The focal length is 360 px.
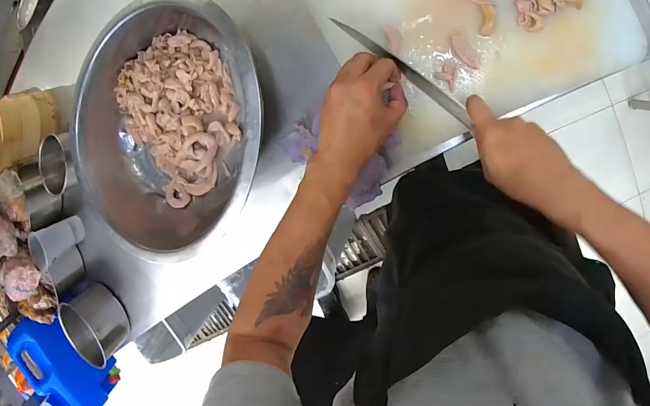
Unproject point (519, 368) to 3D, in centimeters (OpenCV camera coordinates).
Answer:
(12.7, 11.0, 19.1)

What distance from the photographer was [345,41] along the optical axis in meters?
0.42

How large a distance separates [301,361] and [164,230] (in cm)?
130.1

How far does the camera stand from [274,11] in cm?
44.7

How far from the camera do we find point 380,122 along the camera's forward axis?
36.2 centimetres

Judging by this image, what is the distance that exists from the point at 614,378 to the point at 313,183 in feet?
1.08

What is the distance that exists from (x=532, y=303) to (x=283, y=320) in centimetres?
25.4

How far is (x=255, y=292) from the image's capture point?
381mm

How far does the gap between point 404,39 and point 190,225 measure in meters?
0.42

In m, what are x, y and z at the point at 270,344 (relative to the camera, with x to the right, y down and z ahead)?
(-0.064, 0.152, 0.364)

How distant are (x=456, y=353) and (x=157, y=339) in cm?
152.7

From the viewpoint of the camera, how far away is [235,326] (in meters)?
0.37

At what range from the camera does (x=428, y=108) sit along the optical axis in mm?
419

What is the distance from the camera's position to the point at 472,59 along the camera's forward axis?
375 millimetres

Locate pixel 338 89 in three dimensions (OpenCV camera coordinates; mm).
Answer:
(10, -117, 355)

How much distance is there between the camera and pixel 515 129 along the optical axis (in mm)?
306

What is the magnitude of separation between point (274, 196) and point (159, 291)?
37.0 centimetres

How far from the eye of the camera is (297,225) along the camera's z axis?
37.7cm
